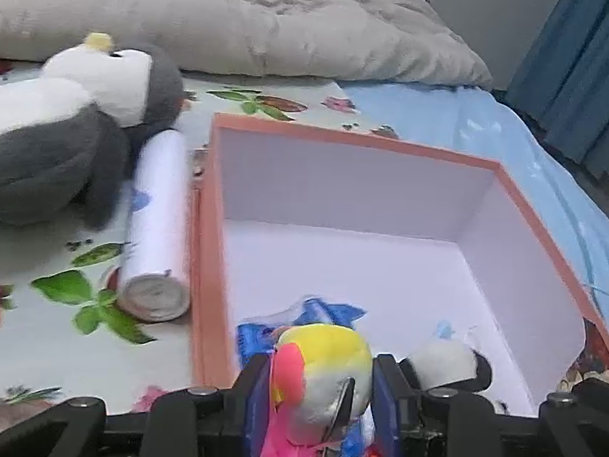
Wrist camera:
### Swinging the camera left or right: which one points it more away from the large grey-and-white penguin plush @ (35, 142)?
right

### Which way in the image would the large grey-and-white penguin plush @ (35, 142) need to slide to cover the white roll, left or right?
right

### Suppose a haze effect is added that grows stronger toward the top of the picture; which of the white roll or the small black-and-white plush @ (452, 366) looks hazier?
the white roll

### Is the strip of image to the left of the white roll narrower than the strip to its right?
yes

